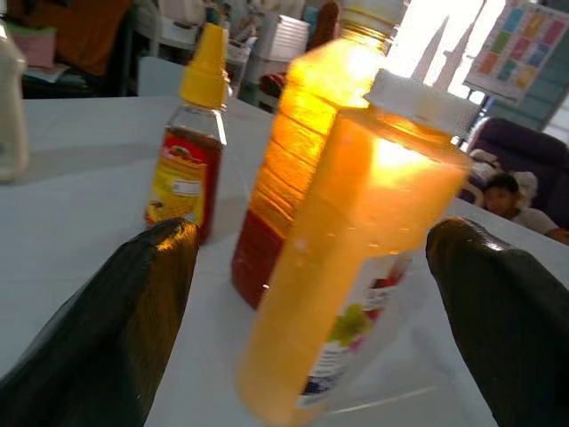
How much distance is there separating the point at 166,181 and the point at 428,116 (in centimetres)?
19.6

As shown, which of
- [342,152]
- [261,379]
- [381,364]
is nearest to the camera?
[342,152]

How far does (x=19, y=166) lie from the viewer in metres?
0.286

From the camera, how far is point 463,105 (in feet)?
0.415

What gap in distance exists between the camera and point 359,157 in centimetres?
13.2

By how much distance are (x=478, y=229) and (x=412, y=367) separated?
18.9cm

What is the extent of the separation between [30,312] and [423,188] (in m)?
0.207

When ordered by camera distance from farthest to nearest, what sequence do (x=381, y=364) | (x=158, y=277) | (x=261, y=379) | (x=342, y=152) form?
(x=381, y=364) > (x=261, y=379) > (x=342, y=152) > (x=158, y=277)

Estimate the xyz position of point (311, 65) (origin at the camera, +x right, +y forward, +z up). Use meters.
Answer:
(0.013, 0.193, 0.078)

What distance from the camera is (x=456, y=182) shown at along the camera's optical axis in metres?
0.136

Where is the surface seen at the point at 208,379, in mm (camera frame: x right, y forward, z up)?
(-41, 191, -89)

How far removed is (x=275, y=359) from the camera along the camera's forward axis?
17.3cm

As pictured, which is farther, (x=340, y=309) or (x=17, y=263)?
(x=17, y=263)

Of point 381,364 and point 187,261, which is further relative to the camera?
point 381,364

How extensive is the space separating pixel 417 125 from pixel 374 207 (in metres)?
0.033

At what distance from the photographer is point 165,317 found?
7.6 centimetres

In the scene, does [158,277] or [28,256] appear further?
[28,256]

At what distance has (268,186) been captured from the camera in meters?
0.225

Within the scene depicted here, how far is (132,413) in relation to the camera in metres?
0.064

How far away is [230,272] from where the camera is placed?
0.265m

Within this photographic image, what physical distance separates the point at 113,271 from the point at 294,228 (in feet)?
0.331

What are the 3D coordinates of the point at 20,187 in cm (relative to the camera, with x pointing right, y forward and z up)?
(-21.0, 28.2, 1.9)

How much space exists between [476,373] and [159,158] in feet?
0.799
